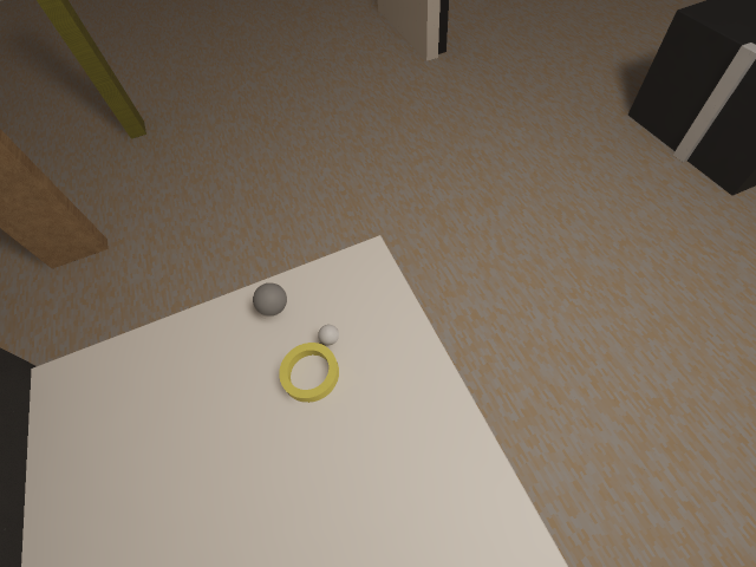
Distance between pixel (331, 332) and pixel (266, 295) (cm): 14.6cm
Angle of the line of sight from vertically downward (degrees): 33 deg
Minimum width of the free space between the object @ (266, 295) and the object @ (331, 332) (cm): 9.0cm
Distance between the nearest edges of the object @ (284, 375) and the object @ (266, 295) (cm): 8.5cm
